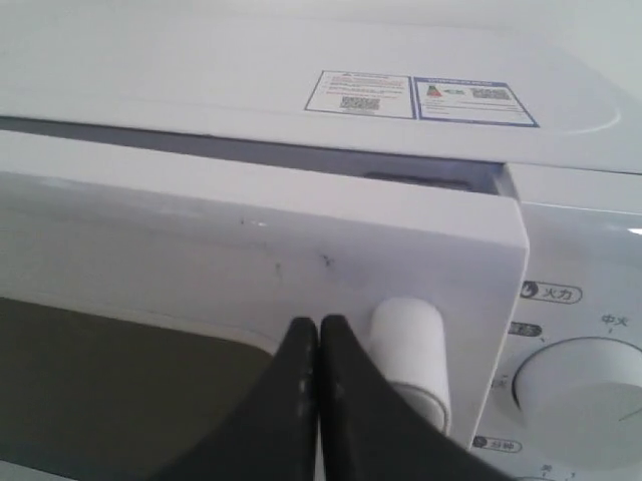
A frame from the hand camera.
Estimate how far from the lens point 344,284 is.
Roughly 13.2 cm from the viewpoint.
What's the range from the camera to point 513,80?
About 25.5 cm from the camera.
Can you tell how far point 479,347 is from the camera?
Roughly 13.7 cm from the viewpoint.
